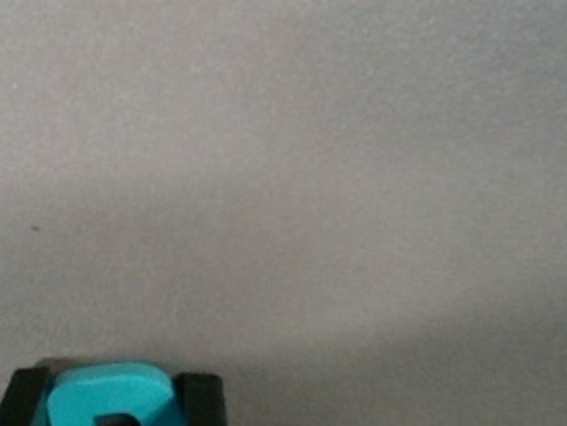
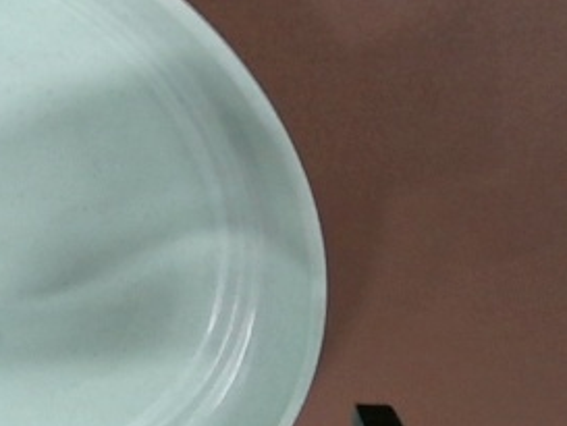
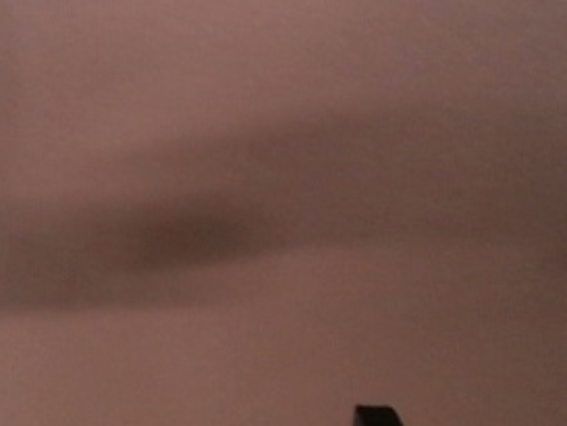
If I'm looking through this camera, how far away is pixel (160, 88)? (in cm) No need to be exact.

Around 20 centimeters.

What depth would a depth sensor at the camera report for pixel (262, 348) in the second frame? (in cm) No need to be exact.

Around 20 centimeters.

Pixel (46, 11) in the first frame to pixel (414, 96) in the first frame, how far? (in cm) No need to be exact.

Around 7 centimeters.

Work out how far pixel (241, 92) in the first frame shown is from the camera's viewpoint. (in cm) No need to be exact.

Around 15 centimeters.

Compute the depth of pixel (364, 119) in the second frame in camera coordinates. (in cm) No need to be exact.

Around 19 centimeters.

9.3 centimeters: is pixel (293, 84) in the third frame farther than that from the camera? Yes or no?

Yes.

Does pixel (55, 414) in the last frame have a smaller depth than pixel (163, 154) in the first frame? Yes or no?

No.

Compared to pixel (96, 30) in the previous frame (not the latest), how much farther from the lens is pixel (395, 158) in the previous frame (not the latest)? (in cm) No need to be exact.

Around 3 centimeters.

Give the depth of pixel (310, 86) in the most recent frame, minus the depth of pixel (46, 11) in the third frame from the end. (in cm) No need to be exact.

6 centimeters.

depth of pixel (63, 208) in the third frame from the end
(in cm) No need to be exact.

Around 15 centimeters.

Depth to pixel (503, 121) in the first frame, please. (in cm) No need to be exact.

Around 15 centimeters.

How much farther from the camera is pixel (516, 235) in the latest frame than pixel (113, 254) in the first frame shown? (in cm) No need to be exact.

7 centimeters.

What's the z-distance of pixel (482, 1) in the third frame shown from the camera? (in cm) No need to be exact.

Around 19 centimeters.

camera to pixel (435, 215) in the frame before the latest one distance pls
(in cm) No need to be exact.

Around 20 centimeters.

